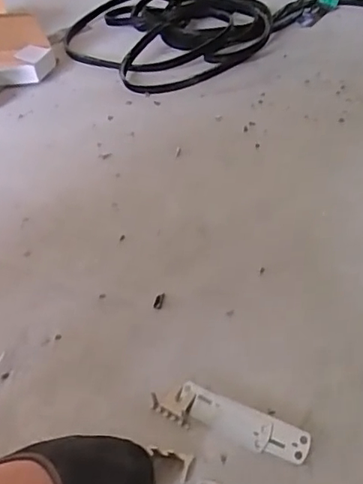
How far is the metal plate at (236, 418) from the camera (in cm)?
48.9
